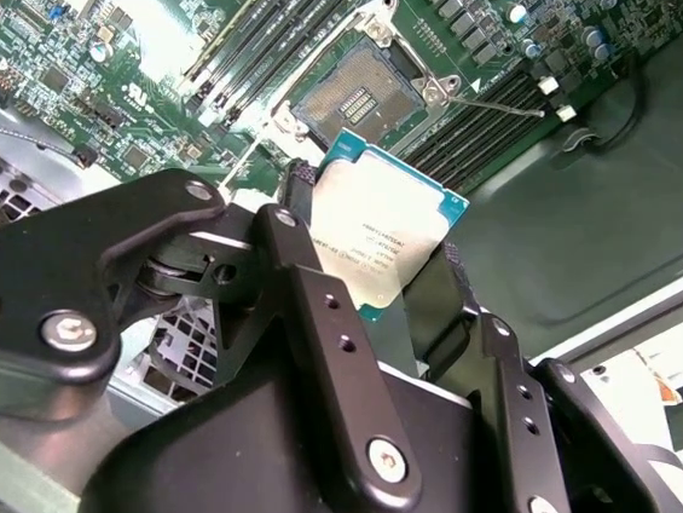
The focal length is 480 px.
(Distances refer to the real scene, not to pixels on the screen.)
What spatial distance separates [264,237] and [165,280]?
0.91 inches

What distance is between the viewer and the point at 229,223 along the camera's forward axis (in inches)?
4.38

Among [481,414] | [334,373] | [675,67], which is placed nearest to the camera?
[334,373]

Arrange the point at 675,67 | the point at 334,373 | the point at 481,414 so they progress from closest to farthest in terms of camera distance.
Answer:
the point at 334,373
the point at 481,414
the point at 675,67

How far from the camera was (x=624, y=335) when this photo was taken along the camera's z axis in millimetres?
157

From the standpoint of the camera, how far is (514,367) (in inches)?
4.19

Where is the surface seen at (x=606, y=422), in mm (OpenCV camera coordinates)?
(59, 37, 106)

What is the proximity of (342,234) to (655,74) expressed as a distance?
0.693ft

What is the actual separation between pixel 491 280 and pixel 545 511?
0.608ft

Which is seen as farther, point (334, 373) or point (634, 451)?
point (634, 451)

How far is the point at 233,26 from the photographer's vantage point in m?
0.251

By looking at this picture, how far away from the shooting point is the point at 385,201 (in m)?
0.144

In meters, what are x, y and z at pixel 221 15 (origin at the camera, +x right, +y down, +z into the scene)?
(-0.063, -0.126, 0.250)

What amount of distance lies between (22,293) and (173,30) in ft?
0.764

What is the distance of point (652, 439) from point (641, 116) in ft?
0.787

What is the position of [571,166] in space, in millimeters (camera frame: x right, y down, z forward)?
(125, -49, 263)

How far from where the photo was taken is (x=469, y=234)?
28.8cm

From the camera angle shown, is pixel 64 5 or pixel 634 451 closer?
pixel 634 451

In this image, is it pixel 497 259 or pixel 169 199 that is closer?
pixel 169 199

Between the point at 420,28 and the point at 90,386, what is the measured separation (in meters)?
0.247

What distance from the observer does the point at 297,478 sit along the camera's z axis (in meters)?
0.064

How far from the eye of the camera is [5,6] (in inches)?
9.67

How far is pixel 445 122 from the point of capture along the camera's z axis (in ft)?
0.922
